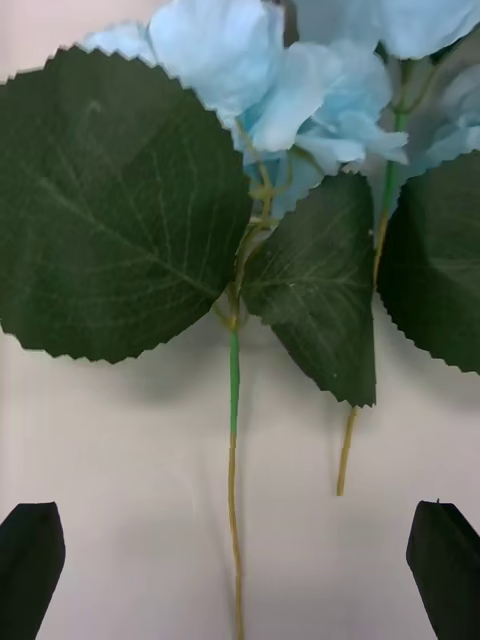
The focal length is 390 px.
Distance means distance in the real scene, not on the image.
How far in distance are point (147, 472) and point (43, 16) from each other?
0.757 ft

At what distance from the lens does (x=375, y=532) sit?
0.19 m

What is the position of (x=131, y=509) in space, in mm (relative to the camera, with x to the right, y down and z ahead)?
(-50, 90, 185)

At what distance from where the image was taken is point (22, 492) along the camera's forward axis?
0.18 meters

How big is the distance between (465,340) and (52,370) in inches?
7.03

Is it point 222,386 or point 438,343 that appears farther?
point 222,386

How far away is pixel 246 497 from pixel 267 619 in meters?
0.06

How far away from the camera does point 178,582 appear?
0.18 m

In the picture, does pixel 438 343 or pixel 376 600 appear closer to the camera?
pixel 438 343

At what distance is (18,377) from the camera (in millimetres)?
184

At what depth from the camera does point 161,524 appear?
0.609 feet

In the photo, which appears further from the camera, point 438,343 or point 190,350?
point 190,350

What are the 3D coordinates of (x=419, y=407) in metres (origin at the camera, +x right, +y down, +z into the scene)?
(0.092, 0.044, 0.198)

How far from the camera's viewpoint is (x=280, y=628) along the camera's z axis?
18.7cm

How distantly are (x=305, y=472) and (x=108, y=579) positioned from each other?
10.6 cm

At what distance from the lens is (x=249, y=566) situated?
188mm

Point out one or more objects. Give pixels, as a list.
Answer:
- big serrated leaves (121, 200)

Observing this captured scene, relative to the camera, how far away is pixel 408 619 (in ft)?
0.63
